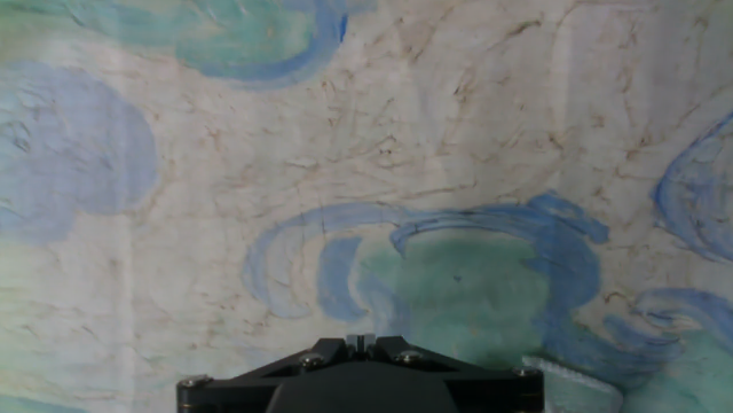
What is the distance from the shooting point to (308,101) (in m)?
0.266

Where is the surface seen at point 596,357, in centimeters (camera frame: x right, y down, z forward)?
(12.3, 8.4, 28.2)

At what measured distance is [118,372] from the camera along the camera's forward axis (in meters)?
0.291

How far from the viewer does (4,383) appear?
0.965 ft

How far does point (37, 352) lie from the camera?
0.954 feet

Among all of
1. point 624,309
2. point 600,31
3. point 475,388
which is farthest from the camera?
point 624,309

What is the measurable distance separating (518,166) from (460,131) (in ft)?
0.115

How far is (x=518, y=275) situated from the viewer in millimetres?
276

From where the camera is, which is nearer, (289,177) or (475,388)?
(475,388)

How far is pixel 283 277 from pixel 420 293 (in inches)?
2.95

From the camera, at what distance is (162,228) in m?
0.278

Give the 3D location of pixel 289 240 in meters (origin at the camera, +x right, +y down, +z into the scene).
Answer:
(-0.043, 0.021, 0.277)

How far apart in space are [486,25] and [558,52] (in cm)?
3.8

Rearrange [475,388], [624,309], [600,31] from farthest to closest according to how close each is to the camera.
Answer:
[624,309], [600,31], [475,388]

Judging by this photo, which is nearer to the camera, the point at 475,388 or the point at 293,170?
the point at 475,388

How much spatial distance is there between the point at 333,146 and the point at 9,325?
207 millimetres

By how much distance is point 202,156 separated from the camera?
272 millimetres

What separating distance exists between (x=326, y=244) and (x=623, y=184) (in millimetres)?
157

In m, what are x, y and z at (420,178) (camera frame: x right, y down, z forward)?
(0.027, -0.012, 0.270)

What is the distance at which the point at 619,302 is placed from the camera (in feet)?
0.907

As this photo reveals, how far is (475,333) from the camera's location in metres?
0.282

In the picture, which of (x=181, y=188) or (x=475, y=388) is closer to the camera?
(x=475, y=388)

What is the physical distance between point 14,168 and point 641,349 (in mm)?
349
